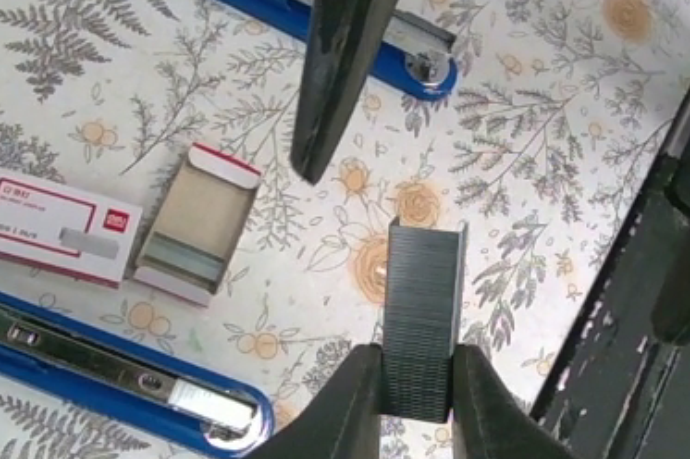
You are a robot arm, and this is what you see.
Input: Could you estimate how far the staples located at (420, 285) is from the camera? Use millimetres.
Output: 136 millimetres.
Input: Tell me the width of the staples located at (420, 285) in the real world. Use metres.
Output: 0.013 metres.
